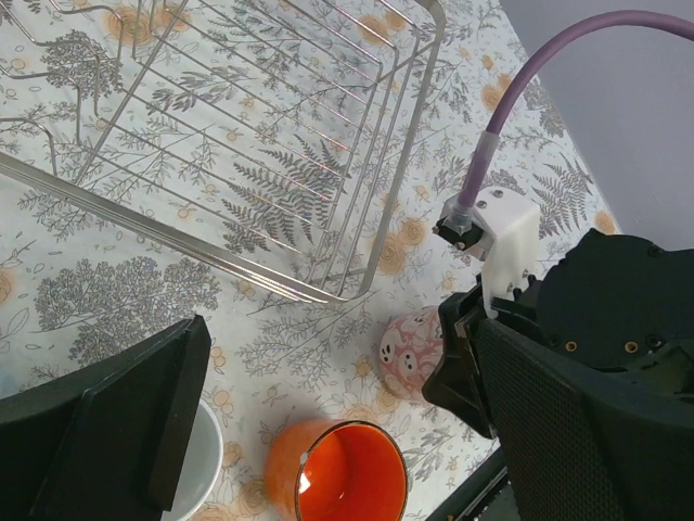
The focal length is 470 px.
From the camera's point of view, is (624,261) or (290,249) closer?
(624,261)

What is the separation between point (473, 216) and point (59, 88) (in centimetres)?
34.2

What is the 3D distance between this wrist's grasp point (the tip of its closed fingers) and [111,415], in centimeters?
7.5

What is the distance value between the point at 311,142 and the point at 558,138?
0.381m

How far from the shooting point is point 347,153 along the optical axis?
0.486 metres

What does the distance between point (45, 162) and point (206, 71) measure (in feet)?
0.537

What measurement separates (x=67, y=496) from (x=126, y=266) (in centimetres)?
32.0

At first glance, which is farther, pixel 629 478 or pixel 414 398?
pixel 414 398

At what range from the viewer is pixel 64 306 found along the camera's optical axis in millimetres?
341

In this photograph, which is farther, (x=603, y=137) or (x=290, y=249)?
(x=603, y=137)

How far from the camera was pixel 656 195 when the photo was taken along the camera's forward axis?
0.682 metres

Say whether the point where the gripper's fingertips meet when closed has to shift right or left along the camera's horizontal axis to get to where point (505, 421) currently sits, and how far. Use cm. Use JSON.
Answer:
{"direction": "right", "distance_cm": 4.4}

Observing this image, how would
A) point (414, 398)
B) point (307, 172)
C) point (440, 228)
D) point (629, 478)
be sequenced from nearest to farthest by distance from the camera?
point (629, 478) → point (440, 228) → point (414, 398) → point (307, 172)

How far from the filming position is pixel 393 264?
47.9cm

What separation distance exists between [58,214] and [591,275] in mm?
361

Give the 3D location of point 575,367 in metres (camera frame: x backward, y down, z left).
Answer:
(-0.099, 0.023, -0.049)

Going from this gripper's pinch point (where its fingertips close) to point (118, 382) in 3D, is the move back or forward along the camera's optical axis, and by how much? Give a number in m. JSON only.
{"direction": "back", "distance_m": 0.057}

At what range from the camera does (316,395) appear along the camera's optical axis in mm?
411

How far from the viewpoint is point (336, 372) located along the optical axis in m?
0.424

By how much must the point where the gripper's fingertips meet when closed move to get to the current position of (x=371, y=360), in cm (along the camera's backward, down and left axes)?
(-29.3, 7.5, -2.5)

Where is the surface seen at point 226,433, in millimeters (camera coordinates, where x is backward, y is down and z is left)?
(-370, 138, 97)

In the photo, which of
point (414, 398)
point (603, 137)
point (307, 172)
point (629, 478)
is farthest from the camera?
point (603, 137)

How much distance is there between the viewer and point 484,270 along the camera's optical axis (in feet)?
0.883

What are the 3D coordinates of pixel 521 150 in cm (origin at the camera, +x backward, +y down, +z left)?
(-60.8, -14.4, -22.7)

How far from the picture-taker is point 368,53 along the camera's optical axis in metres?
0.526

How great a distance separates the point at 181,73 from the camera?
42.4 cm

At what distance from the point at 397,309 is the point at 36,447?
41.3 cm
